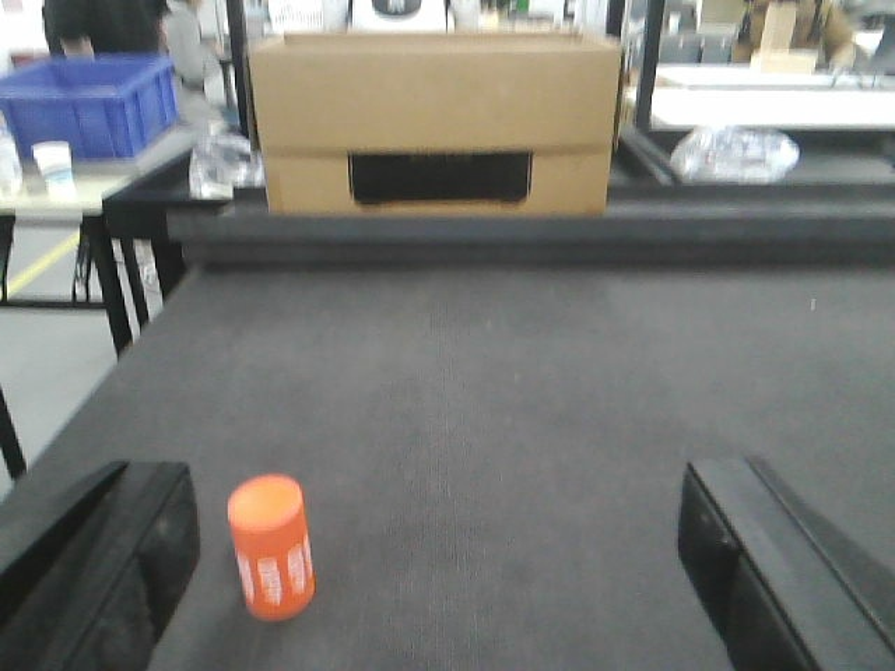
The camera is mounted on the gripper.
How long is the smooth orange cylinder seen at x=266, y=509, as best you can tell?
A. 15.1 centimetres B. 9.2 centimetres
-> B.
How far should the jaws open to grab the smooth orange cylinder seen at x=266, y=509?
A. 1.7 centimetres B. 1.0 centimetres C. 2.7 centimetres D. 4.3 centimetres
-> D.
What's the distance between the blue plastic crate seen at x=106, y=105 and the smooth orange cylinder seen at x=266, y=509?
A. 67.6 centimetres B. 124.2 centimetres C. 228.2 centimetres
-> B.
Between the blue plastic crate seen at x=106, y=105 and the smooth orange cylinder seen at x=266, y=509, which is further from where the shot was taken?
A. the smooth orange cylinder B. the blue plastic crate
-> B.
